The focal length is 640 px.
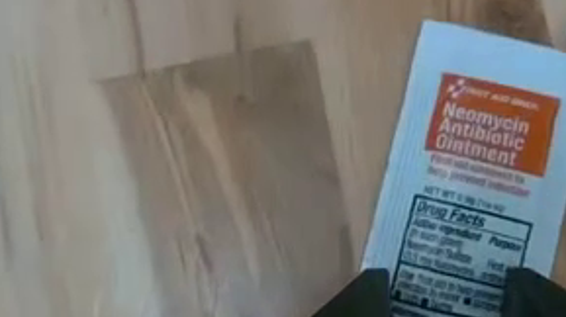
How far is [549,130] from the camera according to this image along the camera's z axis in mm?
101

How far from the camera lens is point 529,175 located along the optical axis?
0.100 meters

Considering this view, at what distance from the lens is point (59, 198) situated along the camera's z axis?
115 millimetres

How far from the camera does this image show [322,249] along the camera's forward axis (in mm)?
105

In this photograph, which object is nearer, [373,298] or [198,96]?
[373,298]

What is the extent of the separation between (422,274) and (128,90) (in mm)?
59

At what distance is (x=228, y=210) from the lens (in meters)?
0.109

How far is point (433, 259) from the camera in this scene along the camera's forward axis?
3.99 inches

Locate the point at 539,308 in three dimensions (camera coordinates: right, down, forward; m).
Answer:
(0.035, 0.021, 0.082)

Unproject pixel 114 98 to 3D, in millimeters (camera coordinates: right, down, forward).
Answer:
(-28, -10, 116)

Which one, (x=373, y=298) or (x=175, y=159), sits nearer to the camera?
(x=373, y=298)

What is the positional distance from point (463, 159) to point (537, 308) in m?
0.029

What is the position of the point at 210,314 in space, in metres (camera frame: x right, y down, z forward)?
(-0.011, 0.026, 0.107)

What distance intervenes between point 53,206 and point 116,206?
1.1 centimetres

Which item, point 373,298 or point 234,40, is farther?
point 234,40

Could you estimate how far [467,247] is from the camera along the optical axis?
10.1 centimetres

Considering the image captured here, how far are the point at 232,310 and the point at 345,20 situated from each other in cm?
5.3

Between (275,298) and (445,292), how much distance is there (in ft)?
0.092

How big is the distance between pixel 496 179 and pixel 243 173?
4.2cm

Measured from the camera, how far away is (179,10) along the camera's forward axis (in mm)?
116

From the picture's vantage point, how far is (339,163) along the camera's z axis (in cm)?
10.7
